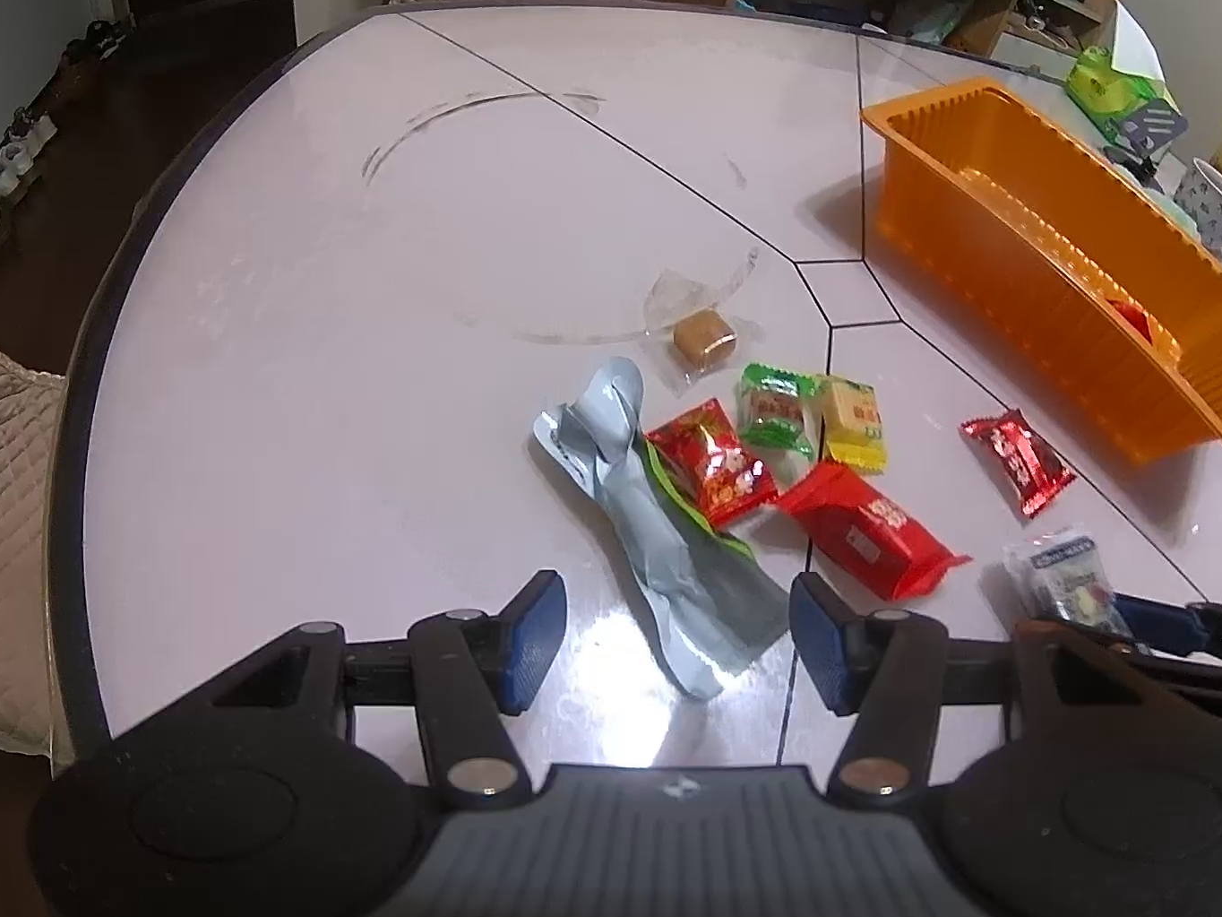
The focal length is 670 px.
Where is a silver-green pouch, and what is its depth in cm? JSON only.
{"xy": [660, 535], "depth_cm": 20.9}
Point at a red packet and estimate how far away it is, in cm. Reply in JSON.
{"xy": [866, 535], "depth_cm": 22.1}
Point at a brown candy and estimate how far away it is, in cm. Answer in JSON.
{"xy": [701, 333], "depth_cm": 27.6}
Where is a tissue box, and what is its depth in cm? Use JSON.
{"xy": [1114, 93], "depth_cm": 60.1}
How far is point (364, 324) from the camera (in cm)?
26.0
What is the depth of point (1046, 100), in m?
0.638
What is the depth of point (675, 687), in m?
0.206
